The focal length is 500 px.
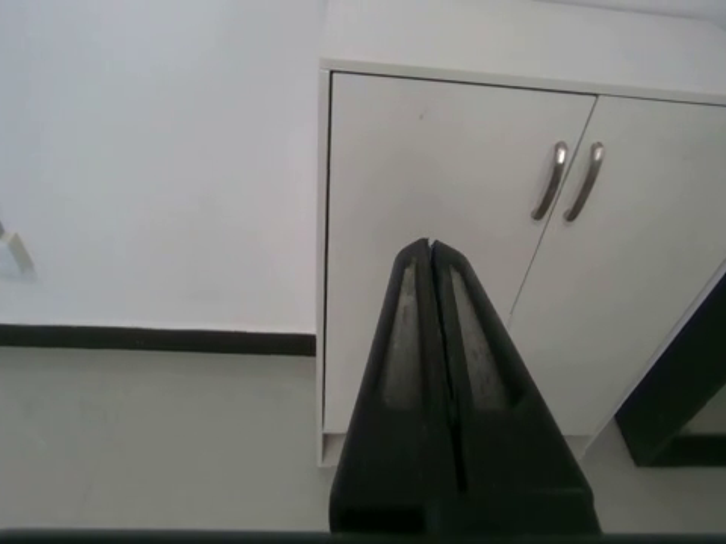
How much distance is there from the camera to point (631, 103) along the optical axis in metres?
0.435

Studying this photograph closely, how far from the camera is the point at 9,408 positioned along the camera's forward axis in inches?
38.35

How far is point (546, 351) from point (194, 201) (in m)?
0.599

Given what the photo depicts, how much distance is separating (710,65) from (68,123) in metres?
0.823

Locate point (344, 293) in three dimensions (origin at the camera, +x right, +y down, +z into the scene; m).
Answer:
(-0.021, 0.025, 0.574)

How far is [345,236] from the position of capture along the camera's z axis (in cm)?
51.4

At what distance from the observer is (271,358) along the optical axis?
107.3cm

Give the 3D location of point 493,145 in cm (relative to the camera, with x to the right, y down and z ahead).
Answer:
(12.1, -11.7, 45.3)

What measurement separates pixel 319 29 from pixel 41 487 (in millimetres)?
879

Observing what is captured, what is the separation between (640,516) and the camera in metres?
0.898

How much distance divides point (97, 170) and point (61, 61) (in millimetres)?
164

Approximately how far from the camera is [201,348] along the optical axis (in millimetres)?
1063

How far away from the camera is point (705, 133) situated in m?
0.459

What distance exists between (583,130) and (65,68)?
0.666 metres

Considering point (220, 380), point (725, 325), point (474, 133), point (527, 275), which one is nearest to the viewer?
point (474, 133)

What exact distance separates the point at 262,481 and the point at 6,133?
2.260 ft

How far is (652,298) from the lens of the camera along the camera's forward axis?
61.7 centimetres

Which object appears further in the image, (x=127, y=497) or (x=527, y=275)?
(x=127, y=497)

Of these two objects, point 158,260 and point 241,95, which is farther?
point 158,260

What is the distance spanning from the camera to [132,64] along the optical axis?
2.246 feet

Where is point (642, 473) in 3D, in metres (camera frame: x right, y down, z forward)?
(0.557, 0.403, 0.951)

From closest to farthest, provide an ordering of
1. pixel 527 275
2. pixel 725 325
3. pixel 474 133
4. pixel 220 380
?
pixel 474 133 < pixel 527 275 < pixel 725 325 < pixel 220 380

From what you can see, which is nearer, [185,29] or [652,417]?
[185,29]
